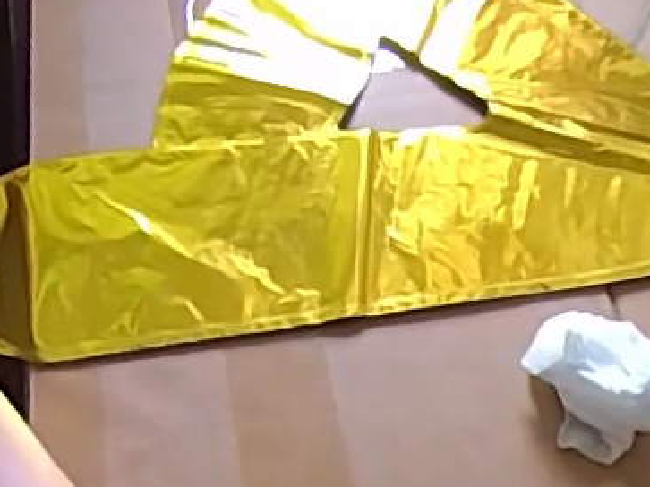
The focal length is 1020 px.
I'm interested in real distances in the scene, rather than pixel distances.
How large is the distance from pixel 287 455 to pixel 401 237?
11.8 cm

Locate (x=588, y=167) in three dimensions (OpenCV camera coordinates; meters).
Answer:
(0.129, -0.037, 0.491)

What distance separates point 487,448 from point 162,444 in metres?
0.13

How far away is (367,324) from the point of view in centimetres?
43.7

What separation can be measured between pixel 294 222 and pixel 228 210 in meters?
0.03

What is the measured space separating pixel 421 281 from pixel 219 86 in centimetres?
15.2

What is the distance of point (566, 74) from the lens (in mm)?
534

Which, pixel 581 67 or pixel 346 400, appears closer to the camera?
pixel 346 400

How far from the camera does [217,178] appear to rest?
19.10 inches

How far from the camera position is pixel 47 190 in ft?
1.56

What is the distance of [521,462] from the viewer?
0.40 m

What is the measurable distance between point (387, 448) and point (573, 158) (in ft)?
0.60

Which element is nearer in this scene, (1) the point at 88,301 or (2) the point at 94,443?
(2) the point at 94,443

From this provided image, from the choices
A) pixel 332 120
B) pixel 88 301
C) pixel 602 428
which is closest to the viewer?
pixel 602 428

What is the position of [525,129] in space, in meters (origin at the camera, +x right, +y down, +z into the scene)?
(0.100, -0.057, 0.504)

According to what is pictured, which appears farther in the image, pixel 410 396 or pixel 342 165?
pixel 342 165

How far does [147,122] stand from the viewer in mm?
507

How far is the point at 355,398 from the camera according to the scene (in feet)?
1.36

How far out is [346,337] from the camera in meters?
0.43

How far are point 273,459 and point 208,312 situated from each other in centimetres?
7.5

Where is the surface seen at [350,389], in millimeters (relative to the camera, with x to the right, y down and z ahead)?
(11, 60, 418)

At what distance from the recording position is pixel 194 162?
0.49 metres

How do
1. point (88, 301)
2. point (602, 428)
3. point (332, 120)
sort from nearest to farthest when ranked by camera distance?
point (602, 428) → point (88, 301) → point (332, 120)
